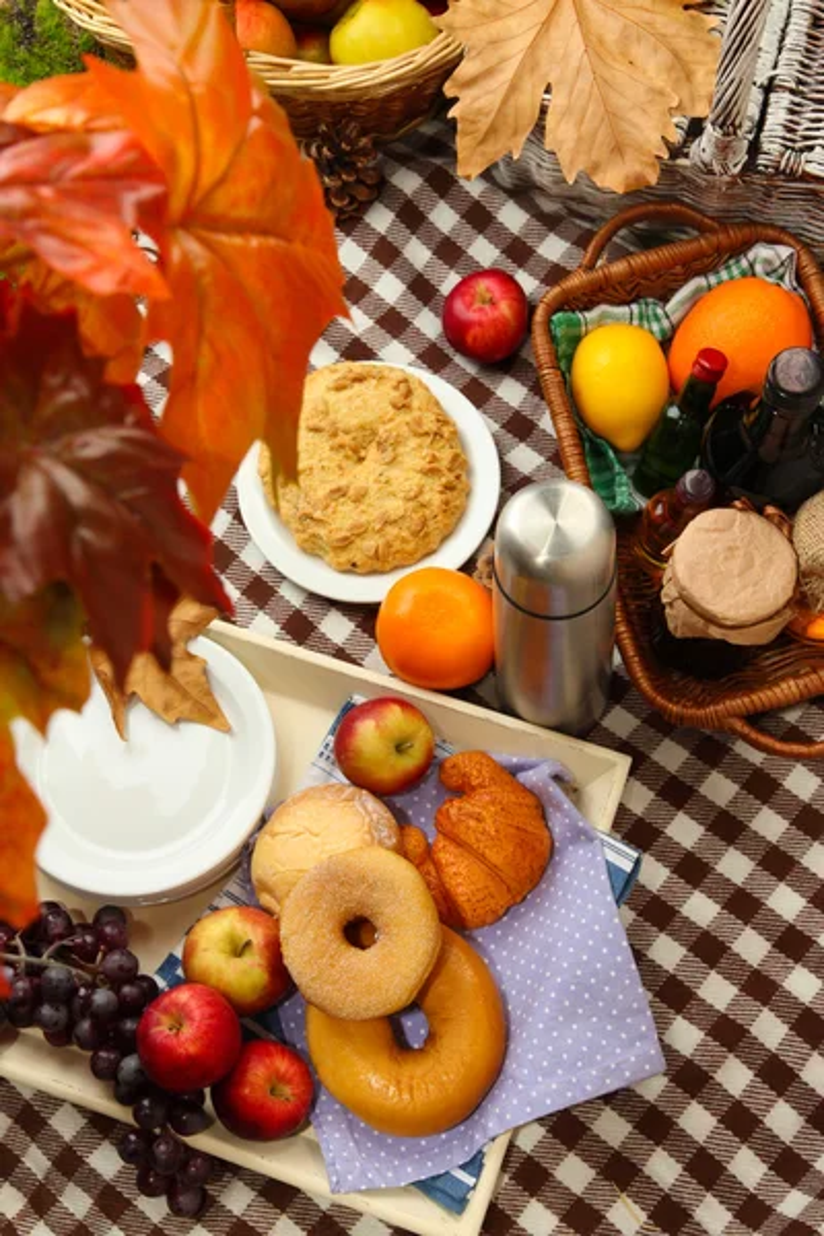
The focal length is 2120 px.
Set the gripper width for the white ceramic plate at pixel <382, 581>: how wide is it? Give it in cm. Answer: 19
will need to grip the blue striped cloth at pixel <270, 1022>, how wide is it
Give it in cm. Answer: 34
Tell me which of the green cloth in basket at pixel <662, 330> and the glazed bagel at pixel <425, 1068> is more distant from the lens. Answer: green cloth in basket
